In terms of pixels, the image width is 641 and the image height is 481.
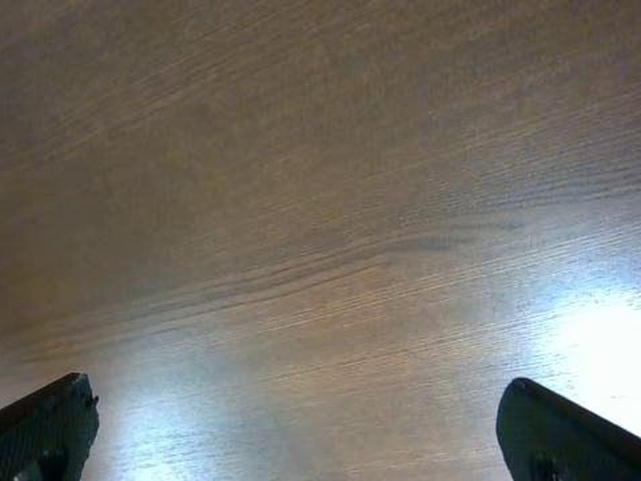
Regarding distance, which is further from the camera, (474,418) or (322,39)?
(474,418)

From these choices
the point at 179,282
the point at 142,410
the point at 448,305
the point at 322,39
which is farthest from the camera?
the point at 142,410

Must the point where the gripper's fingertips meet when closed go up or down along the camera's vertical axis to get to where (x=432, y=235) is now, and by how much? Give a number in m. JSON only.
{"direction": "up", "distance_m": 0.038}

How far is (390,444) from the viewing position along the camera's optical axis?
38.3 cm

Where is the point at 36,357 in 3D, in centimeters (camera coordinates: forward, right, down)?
(41.9, -28.6, 11.8)

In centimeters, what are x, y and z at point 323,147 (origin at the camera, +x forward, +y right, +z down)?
(32.8, 0.2, -7.0)

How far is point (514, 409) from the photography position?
92 millimetres

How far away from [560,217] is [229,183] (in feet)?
0.81

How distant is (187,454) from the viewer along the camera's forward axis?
0.42 m

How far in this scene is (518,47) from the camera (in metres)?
0.29

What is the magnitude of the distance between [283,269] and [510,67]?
0.22 metres

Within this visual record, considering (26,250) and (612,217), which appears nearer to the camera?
(612,217)

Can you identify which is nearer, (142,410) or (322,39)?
(322,39)

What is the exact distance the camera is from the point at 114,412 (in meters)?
0.42

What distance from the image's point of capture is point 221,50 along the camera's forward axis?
32.1cm

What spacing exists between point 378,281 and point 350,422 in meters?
0.14

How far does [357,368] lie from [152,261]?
199 millimetres

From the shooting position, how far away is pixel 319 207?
0.34 meters

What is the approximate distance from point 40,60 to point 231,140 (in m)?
0.18

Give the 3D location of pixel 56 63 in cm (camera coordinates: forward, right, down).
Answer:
(34.2, -21.7, -14.6)

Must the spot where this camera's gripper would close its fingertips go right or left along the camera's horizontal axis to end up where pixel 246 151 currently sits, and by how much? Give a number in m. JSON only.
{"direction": "left", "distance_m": 0.053}

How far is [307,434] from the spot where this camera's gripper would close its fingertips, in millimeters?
330

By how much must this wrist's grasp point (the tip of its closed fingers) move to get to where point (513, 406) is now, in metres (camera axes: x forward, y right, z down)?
(-0.002, 0.046, 0.000)

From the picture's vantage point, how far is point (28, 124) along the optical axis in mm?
359

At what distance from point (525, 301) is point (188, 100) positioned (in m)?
0.30

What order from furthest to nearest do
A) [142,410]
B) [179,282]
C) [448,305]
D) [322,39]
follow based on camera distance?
[142,410] > [179,282] > [448,305] > [322,39]

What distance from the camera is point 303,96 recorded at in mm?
321
